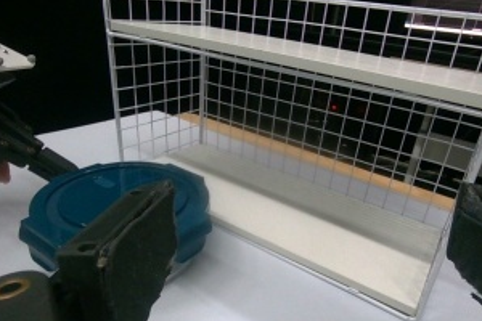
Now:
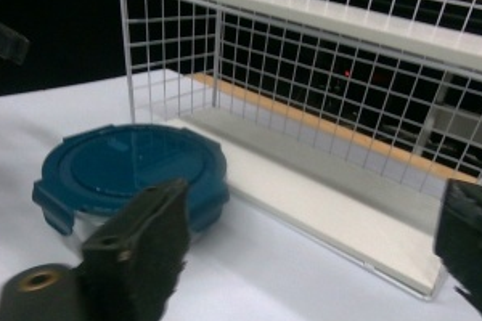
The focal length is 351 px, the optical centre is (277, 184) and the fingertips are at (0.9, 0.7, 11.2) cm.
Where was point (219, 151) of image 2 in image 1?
[202, 184]
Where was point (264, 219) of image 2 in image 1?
[248, 248]
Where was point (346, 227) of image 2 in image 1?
[329, 252]
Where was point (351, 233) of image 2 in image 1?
[334, 258]
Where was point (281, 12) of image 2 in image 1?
[260, 54]
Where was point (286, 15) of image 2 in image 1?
[265, 56]
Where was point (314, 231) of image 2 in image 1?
[297, 258]
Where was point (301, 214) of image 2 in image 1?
[284, 241]
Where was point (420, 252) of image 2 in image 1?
[403, 274]
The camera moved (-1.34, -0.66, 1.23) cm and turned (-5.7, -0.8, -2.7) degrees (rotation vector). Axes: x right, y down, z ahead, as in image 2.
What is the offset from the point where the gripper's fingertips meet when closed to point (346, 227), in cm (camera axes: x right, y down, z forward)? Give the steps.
In image 1: (329, 252)
Lens distortion: small
Corrected for the turn = (329, 252) rotated by (5.7, 0.8, 2.7) degrees = (331, 219)
Parallax in x = 331 - 346 = -15 px
Pixels from centre = 331 - 277 = 54 px
Depth = (focal length · move right - pixels from centre · move ahead) / parallax = (351 · (-1.34) - 54 · 1.23) / (-15) = (-470.34 - 66.42) / (-15) = -536.76 / (-15) = 35.8 cm
Right of the camera = (x - centre x) · depth / focal length = (346 - 277) · 35.8 / 351 = 7.0 cm
Down from the camera = (y - centre y) · depth / focal length = (227 - 184) · 35.8 / 351 = 4.4 cm
From the fingertips = (right, down, depth) - fingertips = (7.0, 4.4, 35.8) - (0.9, 0.7, 11.2) = (6.1, 3.7, 24.6) cm
Between the fingers? no
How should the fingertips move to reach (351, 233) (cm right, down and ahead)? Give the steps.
In image 1: (334, 258)
Lens distortion: small
Corrected for the turn = (334, 258) rotated by (5.7, 0.8, 2.7) degrees = (335, 225)
Parallax in x = 335 - 351 = -16 px
Pixels from centre = 335 - 277 = 58 px
Depth = (focal length · move right - pixels from centre · move ahead) / parallax = (351 · (-1.34) - 58 · 1.23) / (-16) = (-470.34 - 71.34) / (-16) = -541.68 / (-16) = 33.9 cm
Right of the camera = (x - centre x) · depth / focal length = (351 - 277) · 33.9 / 351 = 7.1 cm
Down from the camera = (y - centre y) · depth / focal length = (233 - 184) · 33.9 / 351 = 4.7 cm
From the fingertips = (right, down, depth) - fingertips = (7.1, 4.7, 33.9) - (0.9, 0.7, 11.2) = (6.2, 4.0, 22.7) cm
Between the fingers? no
